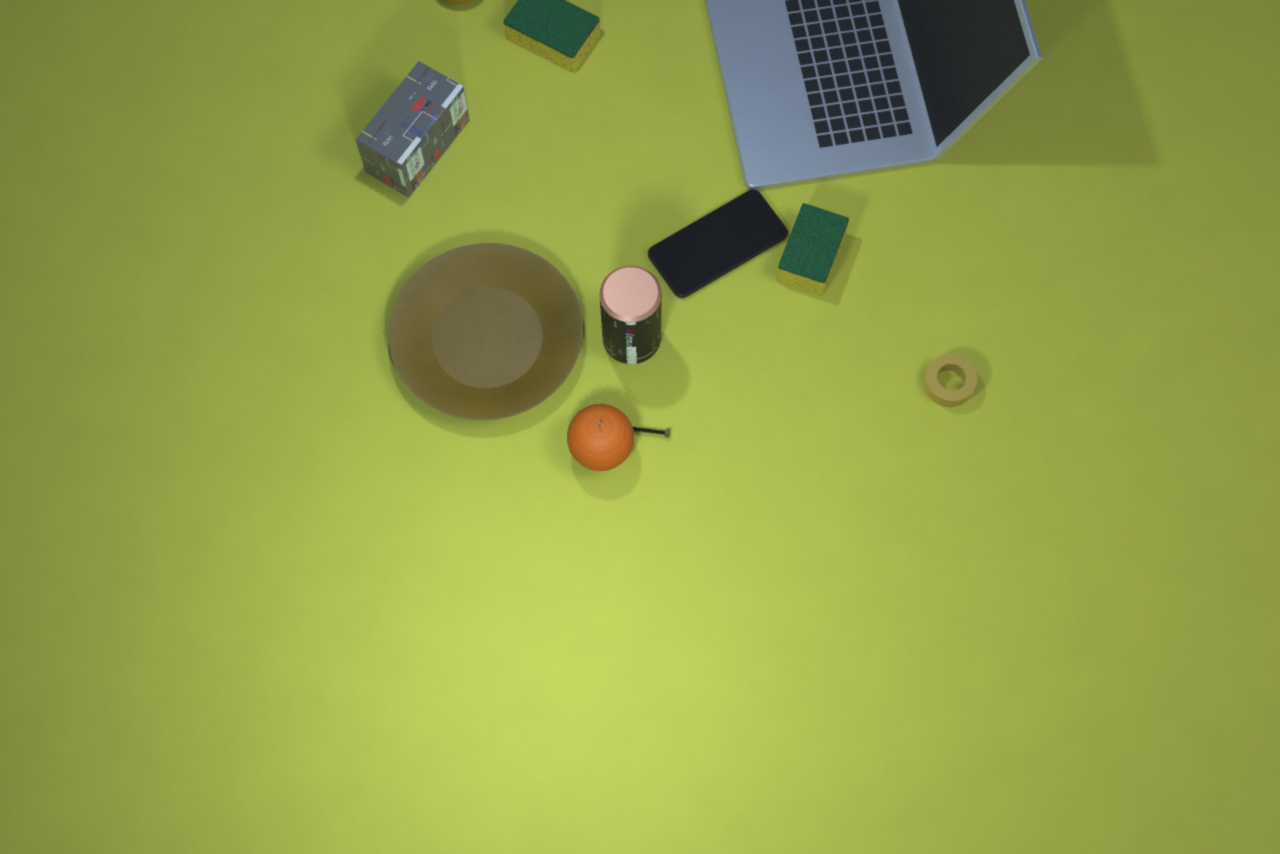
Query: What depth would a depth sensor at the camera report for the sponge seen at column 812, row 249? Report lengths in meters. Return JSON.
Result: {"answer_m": 1.9}
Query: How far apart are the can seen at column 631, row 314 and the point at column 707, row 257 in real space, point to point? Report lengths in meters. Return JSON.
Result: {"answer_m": 0.2}
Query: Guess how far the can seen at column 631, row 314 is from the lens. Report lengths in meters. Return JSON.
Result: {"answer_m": 1.8}
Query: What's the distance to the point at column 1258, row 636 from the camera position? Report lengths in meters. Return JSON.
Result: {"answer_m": 1.8}
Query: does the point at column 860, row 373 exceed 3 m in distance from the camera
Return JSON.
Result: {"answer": false}
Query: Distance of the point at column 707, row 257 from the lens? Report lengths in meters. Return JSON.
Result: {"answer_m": 2.0}
